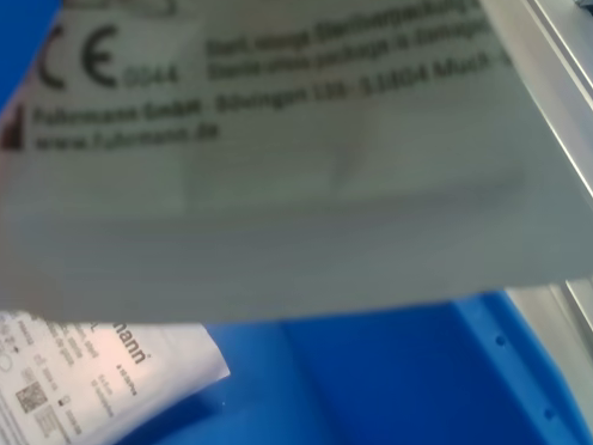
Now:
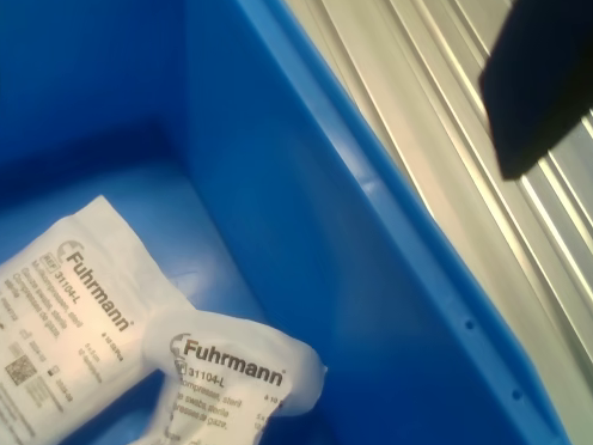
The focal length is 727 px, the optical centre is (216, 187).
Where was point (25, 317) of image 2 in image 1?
[41, 342]
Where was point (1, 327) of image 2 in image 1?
[16, 350]
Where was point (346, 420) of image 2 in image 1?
out of view
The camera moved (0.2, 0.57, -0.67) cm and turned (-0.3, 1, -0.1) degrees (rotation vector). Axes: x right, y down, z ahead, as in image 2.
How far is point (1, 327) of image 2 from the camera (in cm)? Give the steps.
Same point in image 1: (16, 350)
Lens distortion: small
Without the rotation = (16, 350) rotated by (0.3, -1, 0.1) degrees = (2, 346)
Shift in y = 346 - 327 = 19 px
Pixels from centre = 346 - 187 = 159 px
Depth = (focal length · move down - pixels from centre · move ahead) / shift = (727 · 0.57 - 159 · (-0.67)) / 19 = (414.39 - (-106.53)) / 19 = 520.92 / 19 = 27.4 cm
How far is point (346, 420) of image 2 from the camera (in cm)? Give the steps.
Same point in image 1: out of view, so can't triangulate
Estimated depth ≈ 27.9 cm
